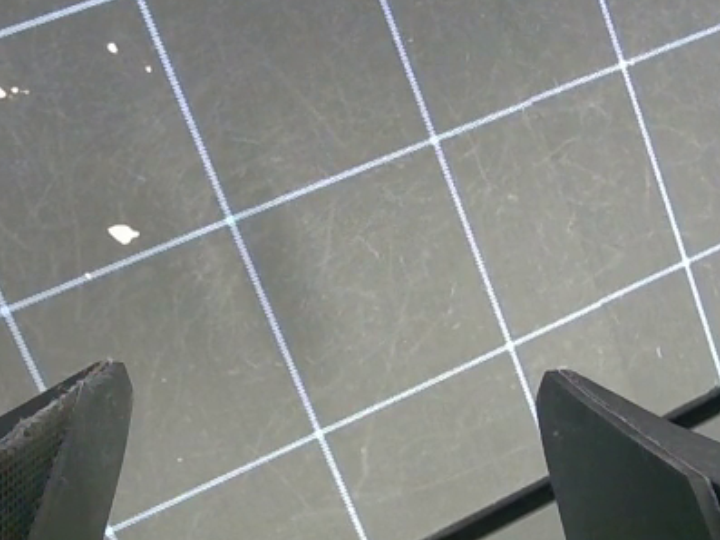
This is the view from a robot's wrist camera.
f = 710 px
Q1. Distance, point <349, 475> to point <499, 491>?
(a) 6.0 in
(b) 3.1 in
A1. (b) 3.1 in

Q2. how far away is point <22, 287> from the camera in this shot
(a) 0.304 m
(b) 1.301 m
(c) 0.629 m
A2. (a) 0.304 m

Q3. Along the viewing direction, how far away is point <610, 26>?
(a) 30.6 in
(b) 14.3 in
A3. (b) 14.3 in

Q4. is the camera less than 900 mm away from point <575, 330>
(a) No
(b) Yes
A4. (b) Yes

